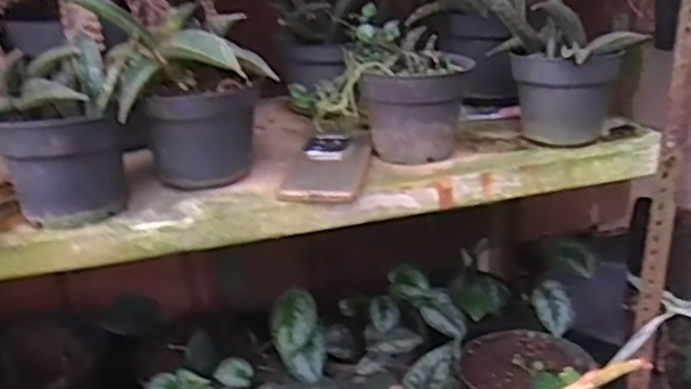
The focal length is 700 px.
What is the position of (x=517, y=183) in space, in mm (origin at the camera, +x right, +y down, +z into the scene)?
(177, -11, 710)

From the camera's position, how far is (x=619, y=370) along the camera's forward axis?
0.52m

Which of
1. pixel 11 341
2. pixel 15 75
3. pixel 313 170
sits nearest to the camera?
pixel 15 75

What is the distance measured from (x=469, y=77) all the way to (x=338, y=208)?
14.23 inches

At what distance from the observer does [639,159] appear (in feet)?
2.44

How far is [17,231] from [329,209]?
0.28 m

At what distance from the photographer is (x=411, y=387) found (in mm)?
827

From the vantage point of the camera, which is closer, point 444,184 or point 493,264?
point 444,184

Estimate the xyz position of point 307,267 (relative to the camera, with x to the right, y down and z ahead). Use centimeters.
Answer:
(-6.5, 12.8, 120.6)

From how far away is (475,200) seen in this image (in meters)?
0.71

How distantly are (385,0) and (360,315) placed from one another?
462 millimetres

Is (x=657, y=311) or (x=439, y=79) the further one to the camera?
(x=657, y=311)

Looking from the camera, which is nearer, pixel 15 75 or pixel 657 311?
pixel 15 75

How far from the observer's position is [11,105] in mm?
579

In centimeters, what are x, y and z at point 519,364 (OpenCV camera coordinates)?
(24.0, 23.4, 94.6)

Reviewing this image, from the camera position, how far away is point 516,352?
97.3 centimetres

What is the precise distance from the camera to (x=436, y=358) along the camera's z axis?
82.5cm

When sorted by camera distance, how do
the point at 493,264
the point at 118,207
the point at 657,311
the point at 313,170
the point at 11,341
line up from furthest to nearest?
the point at 493,264, the point at 11,341, the point at 657,311, the point at 313,170, the point at 118,207

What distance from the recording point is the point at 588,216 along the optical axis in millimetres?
1346

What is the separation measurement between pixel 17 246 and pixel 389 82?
0.37 m

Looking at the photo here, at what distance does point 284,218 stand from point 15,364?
23.31 inches

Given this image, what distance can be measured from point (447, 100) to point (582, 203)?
0.76 metres

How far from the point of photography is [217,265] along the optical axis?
116.9cm
